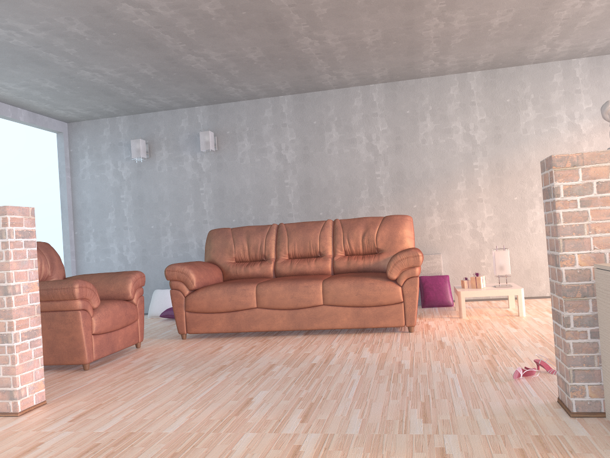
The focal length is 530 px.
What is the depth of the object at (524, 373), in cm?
270.1
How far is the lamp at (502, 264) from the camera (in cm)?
479.3
